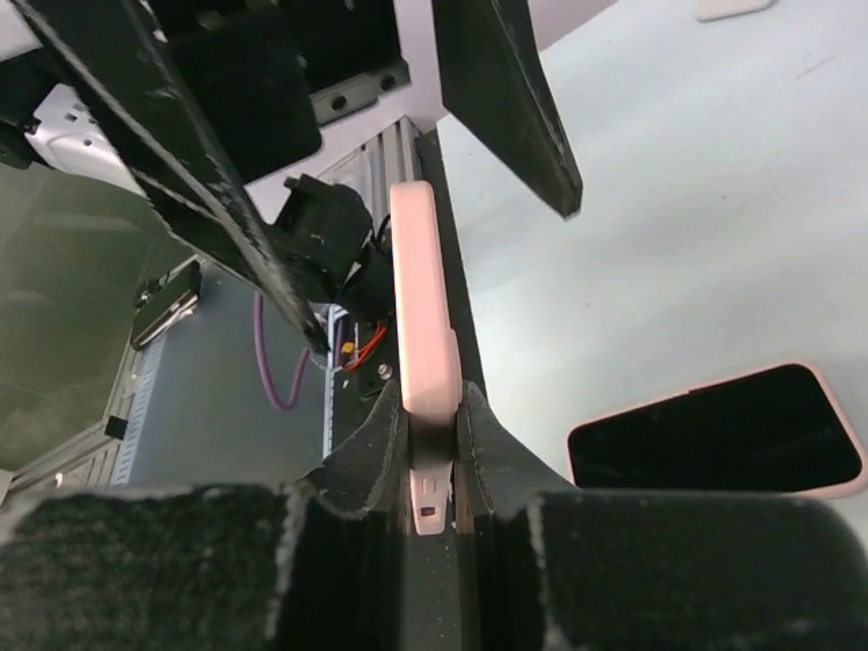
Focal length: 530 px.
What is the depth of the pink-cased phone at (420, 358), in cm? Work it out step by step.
True span ≈ 1.3 cm
Opposite edges: (399, 360), (457, 355)
Span in pixels = √((457 - 399)² + (360 - 355)²) = 58 px
Distance = focal length × true span / span in pixels = 530 × 1.3 / 58 = 11.9 cm
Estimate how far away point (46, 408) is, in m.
0.814
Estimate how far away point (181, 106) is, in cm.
12.7
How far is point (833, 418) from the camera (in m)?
0.275
